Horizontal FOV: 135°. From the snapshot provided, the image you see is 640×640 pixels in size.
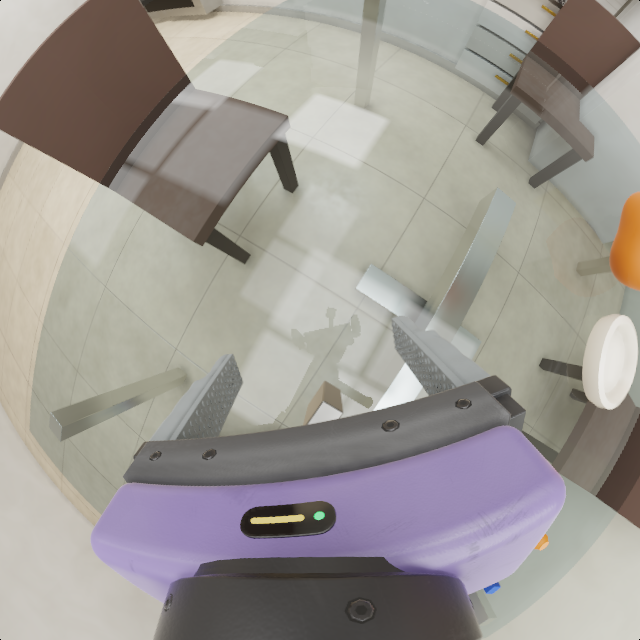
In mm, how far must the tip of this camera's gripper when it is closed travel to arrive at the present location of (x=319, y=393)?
124

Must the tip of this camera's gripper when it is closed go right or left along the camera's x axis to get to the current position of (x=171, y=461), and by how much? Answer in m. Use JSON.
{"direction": "left", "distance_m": 0.040}

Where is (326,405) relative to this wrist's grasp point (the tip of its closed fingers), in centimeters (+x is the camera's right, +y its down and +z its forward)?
(1.0, 5.7, 6.1)

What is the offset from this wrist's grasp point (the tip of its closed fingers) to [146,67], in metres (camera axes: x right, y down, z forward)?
(-0.496, -0.750, 0.238)

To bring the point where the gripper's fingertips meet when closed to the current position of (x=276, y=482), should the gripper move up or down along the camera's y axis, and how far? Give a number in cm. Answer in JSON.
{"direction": "down", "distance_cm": 1.6}

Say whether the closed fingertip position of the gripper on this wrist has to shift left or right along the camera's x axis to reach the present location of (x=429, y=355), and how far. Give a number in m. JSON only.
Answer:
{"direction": "right", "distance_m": 0.054}

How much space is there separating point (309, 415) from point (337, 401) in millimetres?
32

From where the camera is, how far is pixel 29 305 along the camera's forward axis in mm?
1209

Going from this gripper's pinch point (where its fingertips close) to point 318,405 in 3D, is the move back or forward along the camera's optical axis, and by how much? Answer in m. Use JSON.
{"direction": "forward", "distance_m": 0.064}

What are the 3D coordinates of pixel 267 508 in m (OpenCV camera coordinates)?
(-0.011, 0.038, 0.045)

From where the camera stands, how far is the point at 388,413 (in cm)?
6.9

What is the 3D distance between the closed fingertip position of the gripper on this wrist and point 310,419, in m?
0.095

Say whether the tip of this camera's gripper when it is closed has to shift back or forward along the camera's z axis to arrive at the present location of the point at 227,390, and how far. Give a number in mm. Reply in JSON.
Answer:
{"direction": "back", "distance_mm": 27}

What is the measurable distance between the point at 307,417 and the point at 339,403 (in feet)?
0.117

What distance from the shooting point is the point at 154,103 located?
553 mm

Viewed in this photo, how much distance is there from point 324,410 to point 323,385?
0.195 ft

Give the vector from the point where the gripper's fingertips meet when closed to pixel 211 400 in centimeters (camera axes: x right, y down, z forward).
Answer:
(-5.4, 2.1, -5.1)

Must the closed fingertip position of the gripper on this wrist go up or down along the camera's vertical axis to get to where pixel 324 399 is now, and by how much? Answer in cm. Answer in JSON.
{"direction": "down", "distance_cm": 5.3}

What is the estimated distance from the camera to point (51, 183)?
118.4 centimetres

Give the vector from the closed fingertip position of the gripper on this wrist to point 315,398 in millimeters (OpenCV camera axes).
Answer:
(-1, 66, 114)
